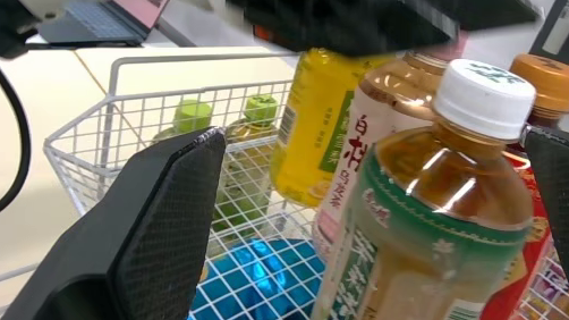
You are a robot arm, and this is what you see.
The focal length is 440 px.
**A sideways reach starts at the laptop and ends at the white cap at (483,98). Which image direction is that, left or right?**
right

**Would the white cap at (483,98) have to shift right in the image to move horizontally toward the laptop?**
no

